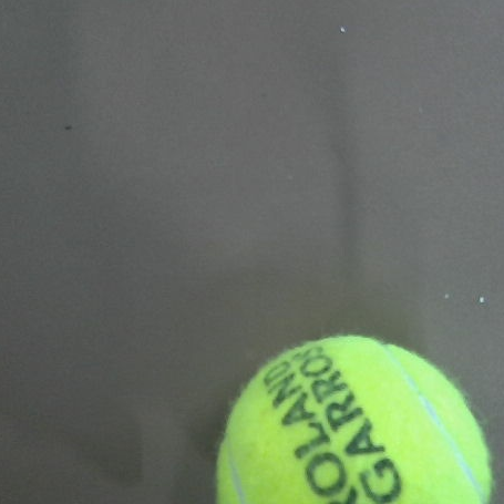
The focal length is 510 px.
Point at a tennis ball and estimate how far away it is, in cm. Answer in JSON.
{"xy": [347, 420], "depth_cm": 10.9}
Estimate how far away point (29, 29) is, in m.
0.16
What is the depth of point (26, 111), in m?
0.16
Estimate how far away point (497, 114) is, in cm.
16.5
